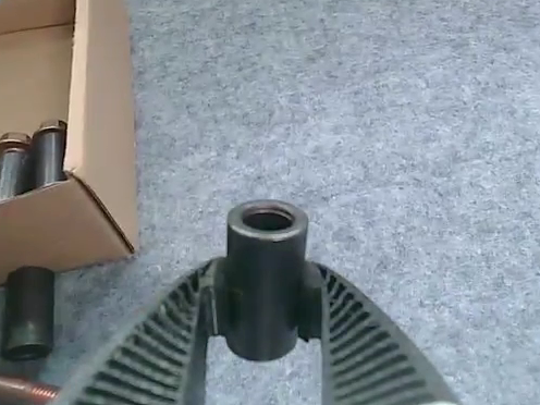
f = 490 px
The span of the spare sleeve at (28, 314) from edge to edge is 0.019 m.
Seen from the camera, the cardboard box lies at a depth of 0.213 m.
The longest measurement of the spare sleeve at (28, 314) is around 0.036 m.
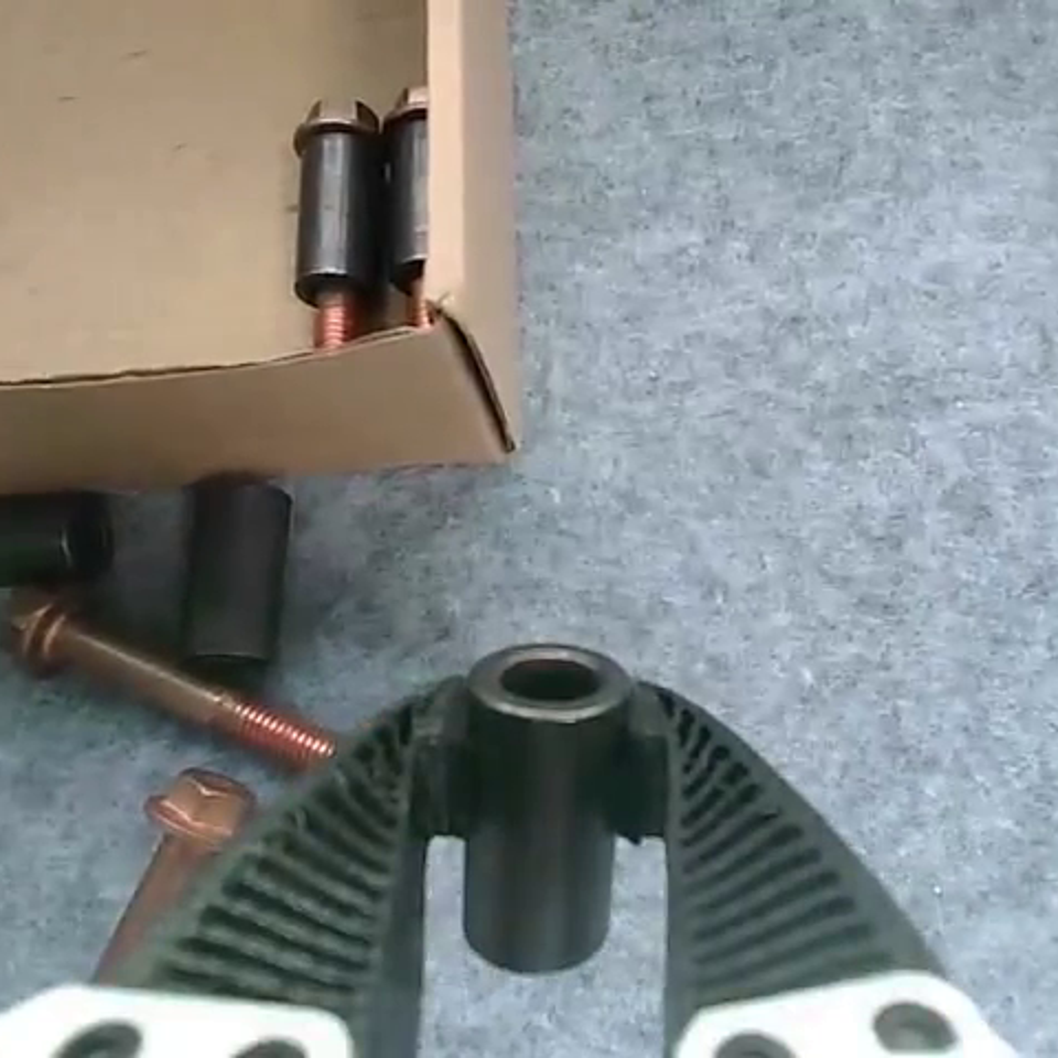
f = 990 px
Seen from the camera, the black sleeve at (534, 871) lies at a depth of 0.117 m.
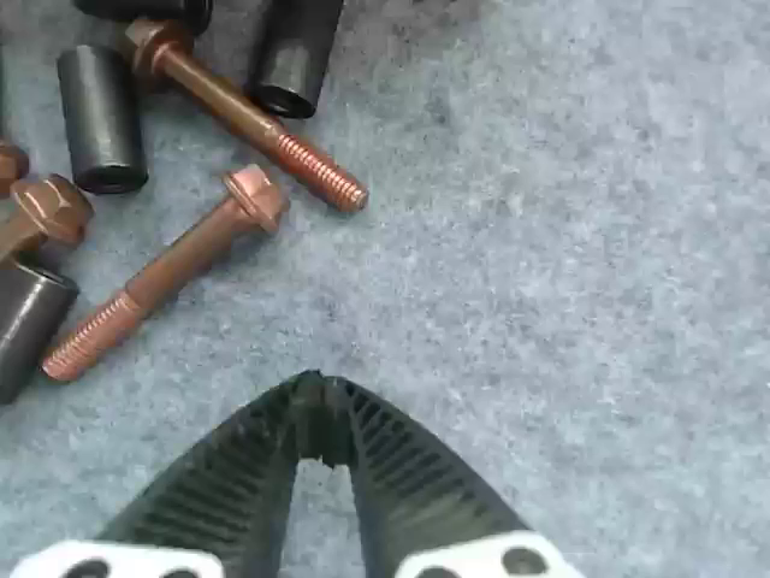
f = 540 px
Seen from the camera, the sleeve lies at a depth of 0.134 m.
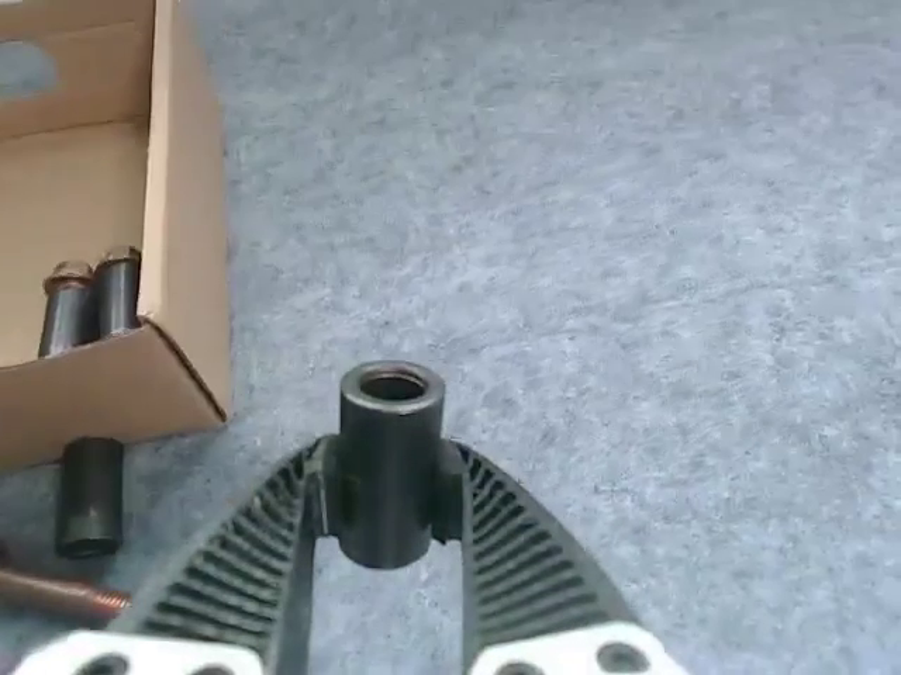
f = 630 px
Seen from the camera, the black sleeve lies at a depth of 0.107 m.
